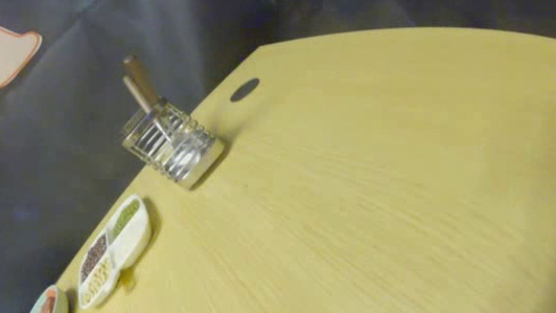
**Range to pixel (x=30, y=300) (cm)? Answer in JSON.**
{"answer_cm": 61.1}

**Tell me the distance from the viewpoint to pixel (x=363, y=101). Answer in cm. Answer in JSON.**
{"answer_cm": 29.1}

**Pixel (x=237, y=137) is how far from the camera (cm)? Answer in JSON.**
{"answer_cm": 40.7}

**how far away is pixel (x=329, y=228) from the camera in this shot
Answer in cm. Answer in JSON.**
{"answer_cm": 20.3}

